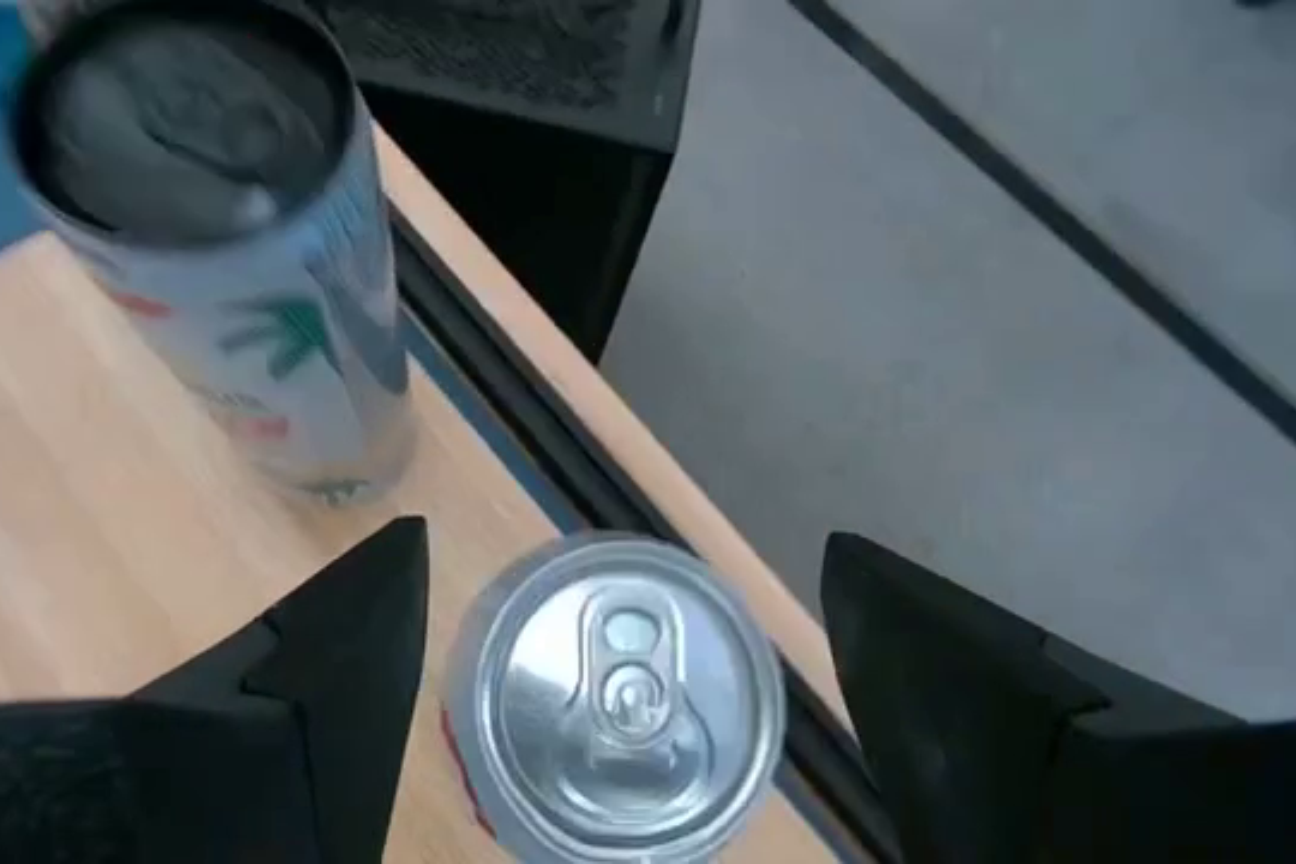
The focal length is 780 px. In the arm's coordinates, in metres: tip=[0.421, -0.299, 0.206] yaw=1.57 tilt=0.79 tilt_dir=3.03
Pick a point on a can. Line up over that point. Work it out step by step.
Can: at (615, 680)
Where the gripper would land: (605, 614)
Offset right in the picture ~ 0.002 m
Offset up in the picture ~ -0.011 m
Picture right, in the arm's axes = (cos(yaw), sin(yaw)) = (cos(1.57), sin(1.57)) = (0.001, 1.000)
Picture up, in the arm's axes = (-sin(yaw), cos(yaw)) = (-1.000, 0.001)
Move = offset right * picture right + offset up * picture up = 0.002 * (0.001, 1.000) + (-0.011) * (-1.000, 0.001) = (0.011, 0.002) m
Goal = tip + move = (0.421, -0.299) + (0.011, 0.002) = (0.432, -0.297) m
Distance to move = sqrt(0.011**2 + 0.002**2) = 0.011 m
Lined up before the move (within 0.02 m)? 0.011 < 0.02, so yes
